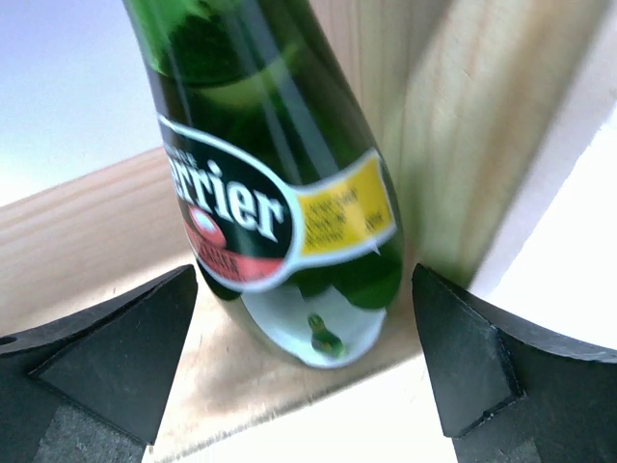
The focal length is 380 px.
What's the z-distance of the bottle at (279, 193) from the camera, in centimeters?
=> Maybe 7.9 cm.
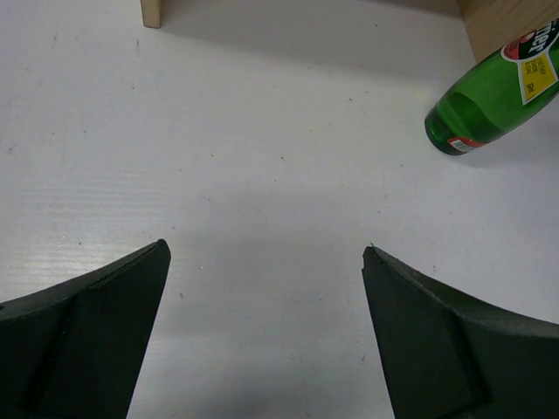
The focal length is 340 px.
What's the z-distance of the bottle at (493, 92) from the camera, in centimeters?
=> Maybe 28.4 cm.
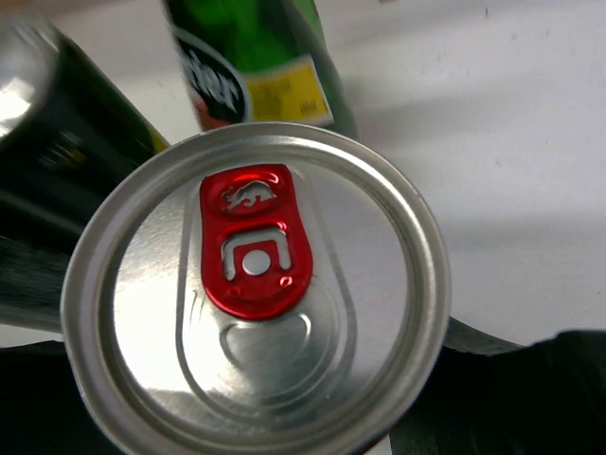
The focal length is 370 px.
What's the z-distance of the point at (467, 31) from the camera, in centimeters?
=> Maybe 25.8 cm.
